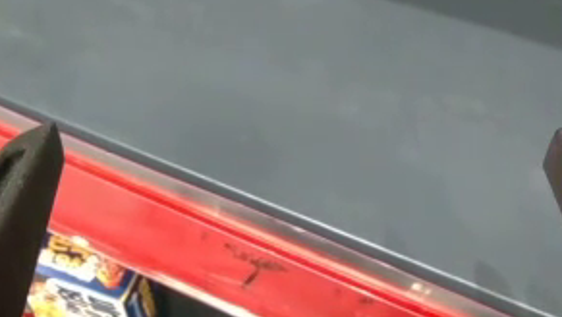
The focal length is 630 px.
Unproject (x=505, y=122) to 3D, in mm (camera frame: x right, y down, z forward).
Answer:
(103, -16, 294)

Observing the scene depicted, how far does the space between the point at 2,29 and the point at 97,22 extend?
46 mm

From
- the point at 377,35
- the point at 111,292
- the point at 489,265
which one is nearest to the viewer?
the point at 489,265

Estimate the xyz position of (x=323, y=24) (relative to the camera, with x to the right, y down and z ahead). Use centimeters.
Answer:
(2.2, -6.9, 32.6)

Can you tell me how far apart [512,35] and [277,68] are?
0.126 meters

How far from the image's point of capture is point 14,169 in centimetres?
10.3

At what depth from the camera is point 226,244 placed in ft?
0.875

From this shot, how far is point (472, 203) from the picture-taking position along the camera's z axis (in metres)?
0.265

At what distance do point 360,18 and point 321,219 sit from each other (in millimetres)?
126

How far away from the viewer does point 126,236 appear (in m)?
0.285

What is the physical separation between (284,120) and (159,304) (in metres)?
0.318

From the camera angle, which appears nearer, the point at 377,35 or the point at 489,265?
the point at 489,265

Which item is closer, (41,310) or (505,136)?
(505,136)

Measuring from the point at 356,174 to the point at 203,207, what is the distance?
66mm

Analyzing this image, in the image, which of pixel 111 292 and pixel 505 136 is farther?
pixel 111 292

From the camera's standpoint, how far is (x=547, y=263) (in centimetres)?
25.0

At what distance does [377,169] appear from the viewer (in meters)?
0.272

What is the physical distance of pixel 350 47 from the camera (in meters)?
0.317

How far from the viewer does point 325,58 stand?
31.0 centimetres

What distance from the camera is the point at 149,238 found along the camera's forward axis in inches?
11.03

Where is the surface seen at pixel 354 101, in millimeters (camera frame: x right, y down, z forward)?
(34, -26, 294)

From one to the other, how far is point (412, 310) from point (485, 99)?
0.366 feet

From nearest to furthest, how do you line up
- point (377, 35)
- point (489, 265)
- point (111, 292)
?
1. point (489, 265)
2. point (377, 35)
3. point (111, 292)
